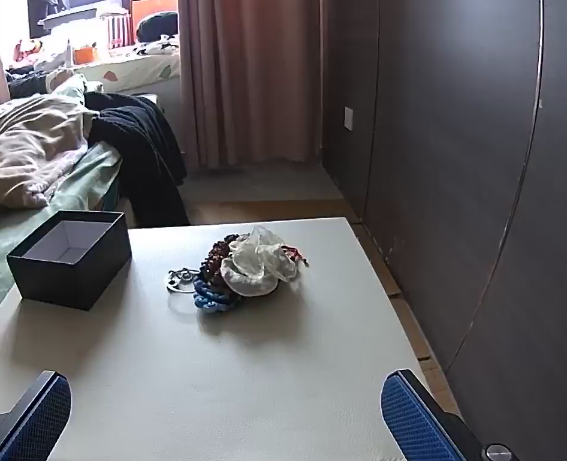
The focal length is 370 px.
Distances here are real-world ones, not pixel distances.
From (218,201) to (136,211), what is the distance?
0.570 m

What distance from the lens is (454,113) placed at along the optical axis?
760mm

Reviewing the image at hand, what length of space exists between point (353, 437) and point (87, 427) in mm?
202

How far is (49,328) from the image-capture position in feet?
1.027

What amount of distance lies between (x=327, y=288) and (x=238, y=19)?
5.202 feet

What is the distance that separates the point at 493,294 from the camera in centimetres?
64.9

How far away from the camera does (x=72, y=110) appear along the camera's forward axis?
2.920 feet

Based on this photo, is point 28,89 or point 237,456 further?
point 28,89

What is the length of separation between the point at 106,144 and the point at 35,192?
1.311 ft

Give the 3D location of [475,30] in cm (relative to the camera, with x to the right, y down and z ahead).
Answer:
(41.7, -42.1, 61.7)

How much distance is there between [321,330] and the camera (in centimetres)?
33.4

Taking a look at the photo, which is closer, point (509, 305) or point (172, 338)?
point (172, 338)

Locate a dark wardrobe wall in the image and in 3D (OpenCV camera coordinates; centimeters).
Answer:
(518,126), at (43.1, -19.6, 55.2)

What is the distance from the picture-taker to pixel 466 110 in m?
0.712

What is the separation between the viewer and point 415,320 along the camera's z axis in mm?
981

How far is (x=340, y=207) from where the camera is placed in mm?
1583

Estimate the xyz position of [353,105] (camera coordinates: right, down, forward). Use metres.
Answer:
(0.297, -0.510, 1.433)
